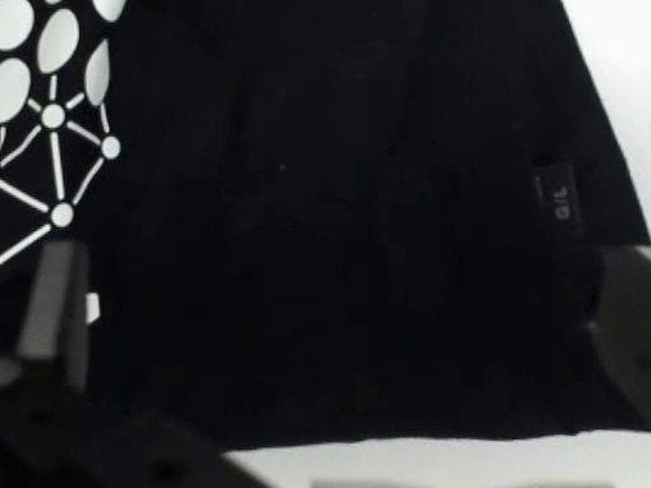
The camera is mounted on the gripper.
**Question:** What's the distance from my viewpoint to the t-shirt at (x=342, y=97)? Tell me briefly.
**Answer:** 29.4cm from the camera.

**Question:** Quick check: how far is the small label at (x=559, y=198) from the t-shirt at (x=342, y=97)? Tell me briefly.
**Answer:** Around 7.2cm.

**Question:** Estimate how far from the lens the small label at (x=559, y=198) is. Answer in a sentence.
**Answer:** It's 30.0cm away.

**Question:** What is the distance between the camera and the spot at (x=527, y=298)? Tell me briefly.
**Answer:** Depth: 30.1cm.

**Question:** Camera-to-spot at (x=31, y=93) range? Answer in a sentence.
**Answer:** I'd estimate 28.1cm.

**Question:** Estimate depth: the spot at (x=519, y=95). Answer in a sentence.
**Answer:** I'd estimate 29.8cm.

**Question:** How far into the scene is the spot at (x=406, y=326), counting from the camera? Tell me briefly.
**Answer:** Depth: 29.9cm.

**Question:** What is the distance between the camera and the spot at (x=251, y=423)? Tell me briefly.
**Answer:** 29.6cm or so.

